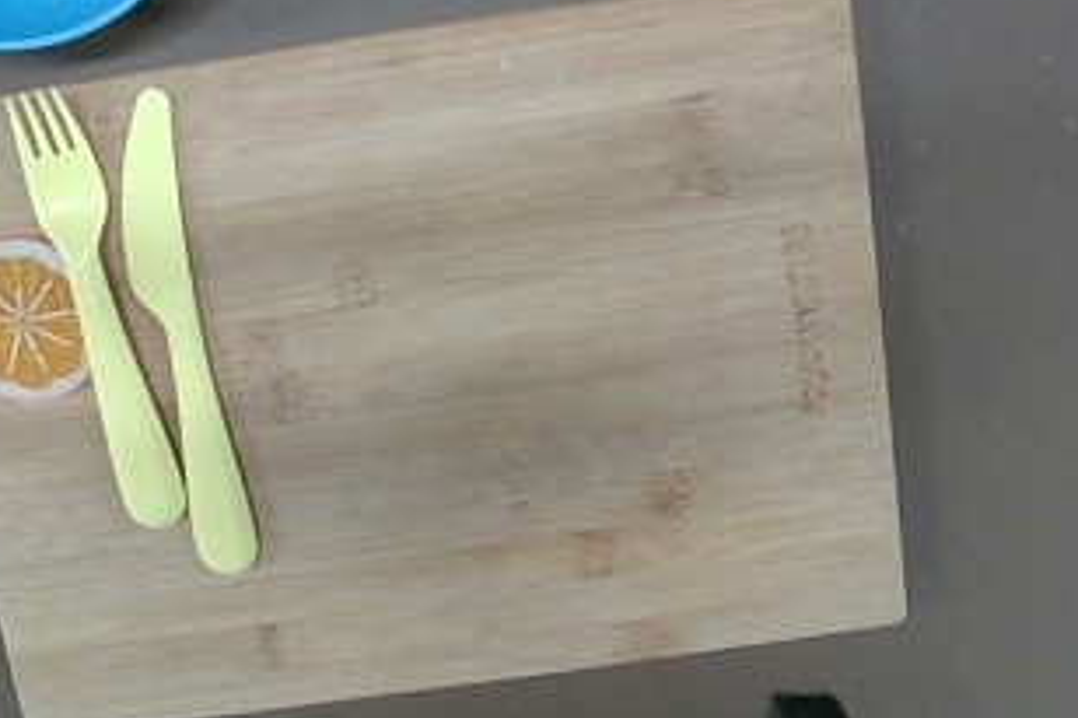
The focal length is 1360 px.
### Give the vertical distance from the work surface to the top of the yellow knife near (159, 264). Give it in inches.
0.7

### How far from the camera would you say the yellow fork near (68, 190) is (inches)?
18.1

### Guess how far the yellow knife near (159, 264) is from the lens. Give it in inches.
18.3

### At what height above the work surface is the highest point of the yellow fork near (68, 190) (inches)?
0.8

